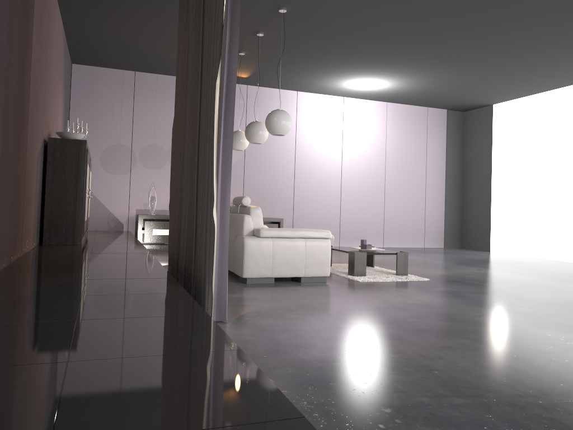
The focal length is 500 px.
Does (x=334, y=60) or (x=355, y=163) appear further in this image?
(x=355, y=163)

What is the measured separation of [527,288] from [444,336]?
2.61m

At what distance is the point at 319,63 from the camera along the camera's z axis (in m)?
7.68

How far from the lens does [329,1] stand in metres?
5.39

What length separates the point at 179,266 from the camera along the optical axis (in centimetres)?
371

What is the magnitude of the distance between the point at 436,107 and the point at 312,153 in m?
3.07

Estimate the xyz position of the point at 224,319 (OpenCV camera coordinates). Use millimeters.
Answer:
(-396, 818, 3148)

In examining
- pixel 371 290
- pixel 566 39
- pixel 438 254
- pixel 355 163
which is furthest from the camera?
pixel 355 163

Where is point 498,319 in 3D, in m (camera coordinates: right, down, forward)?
(1.52, 0.93, 3.56)

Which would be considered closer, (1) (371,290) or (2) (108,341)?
(2) (108,341)

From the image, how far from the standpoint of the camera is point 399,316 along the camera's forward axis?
11.7 ft

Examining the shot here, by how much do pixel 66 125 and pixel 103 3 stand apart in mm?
2664

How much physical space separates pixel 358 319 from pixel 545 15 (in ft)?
14.1

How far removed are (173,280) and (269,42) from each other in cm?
466

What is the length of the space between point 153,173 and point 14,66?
541 centimetres

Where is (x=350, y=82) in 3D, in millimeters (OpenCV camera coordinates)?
(1133, -1907, 8763)

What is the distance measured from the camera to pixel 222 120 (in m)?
3.16

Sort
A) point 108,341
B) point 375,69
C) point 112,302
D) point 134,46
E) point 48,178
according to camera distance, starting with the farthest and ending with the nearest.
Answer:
1. point 375,69
2. point 134,46
3. point 48,178
4. point 112,302
5. point 108,341

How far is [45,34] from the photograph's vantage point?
4.71 metres

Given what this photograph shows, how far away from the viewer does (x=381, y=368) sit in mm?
2363

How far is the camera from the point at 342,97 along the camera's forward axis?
32.5 ft

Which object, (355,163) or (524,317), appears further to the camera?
(355,163)

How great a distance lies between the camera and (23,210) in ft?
12.8
